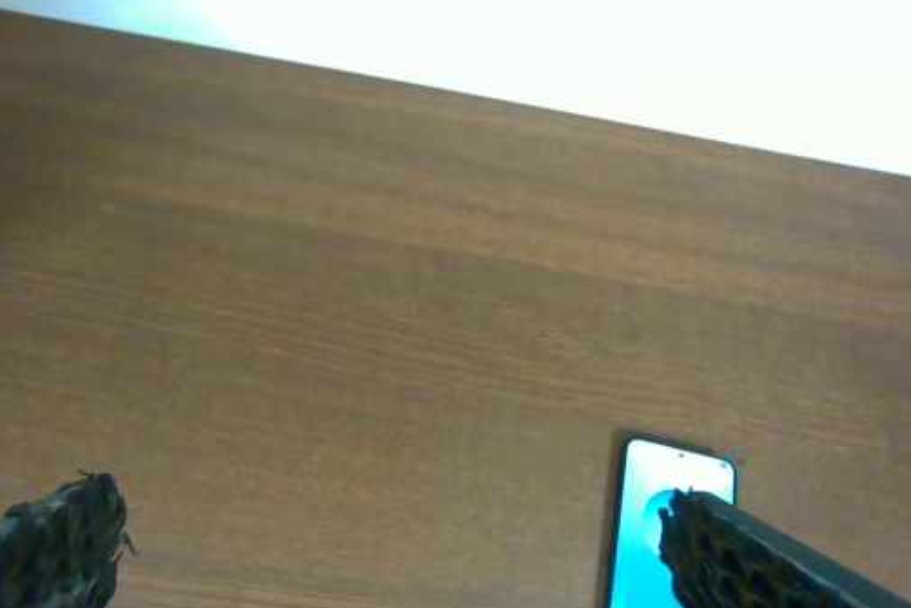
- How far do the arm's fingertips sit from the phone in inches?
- ~13.5 inches
